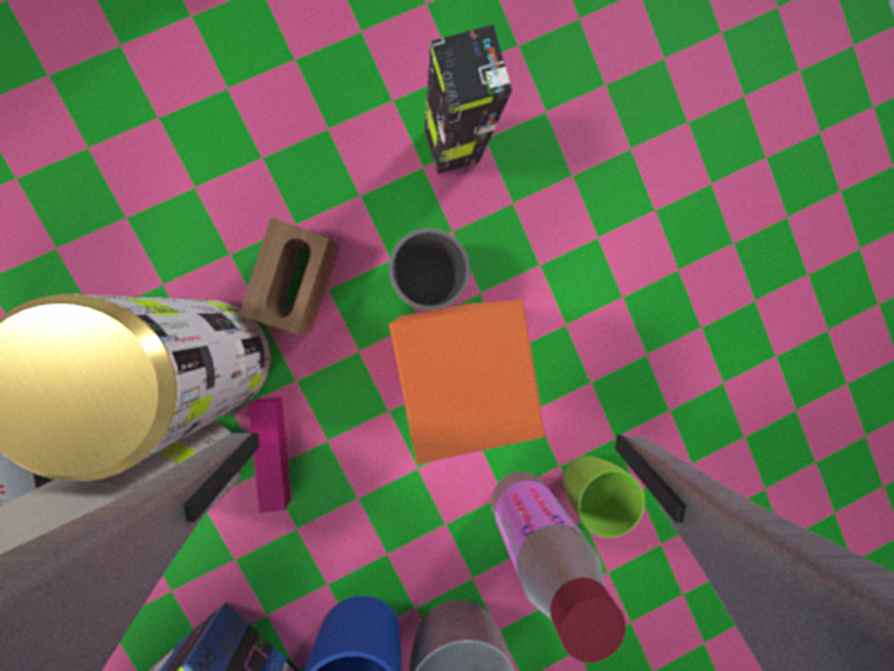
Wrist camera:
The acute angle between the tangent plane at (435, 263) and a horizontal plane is 0°.
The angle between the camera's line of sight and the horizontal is 83°.
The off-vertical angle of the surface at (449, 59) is 90°.
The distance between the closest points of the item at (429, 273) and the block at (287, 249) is 39 millimeters.
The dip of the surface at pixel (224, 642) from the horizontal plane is 90°.
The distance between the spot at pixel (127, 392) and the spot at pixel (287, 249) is 113 millimeters.
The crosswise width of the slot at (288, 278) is 16 millimeters.
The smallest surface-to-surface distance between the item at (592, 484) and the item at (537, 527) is 8 millimeters.
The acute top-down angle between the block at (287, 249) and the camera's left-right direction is 71°.
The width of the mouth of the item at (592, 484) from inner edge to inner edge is 43 millimeters.
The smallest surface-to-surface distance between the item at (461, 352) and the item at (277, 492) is 90 millimeters.
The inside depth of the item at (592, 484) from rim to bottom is 29 millimeters.
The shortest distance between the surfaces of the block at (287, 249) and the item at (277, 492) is 49 millimeters.
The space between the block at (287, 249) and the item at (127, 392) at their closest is 4 millimeters.
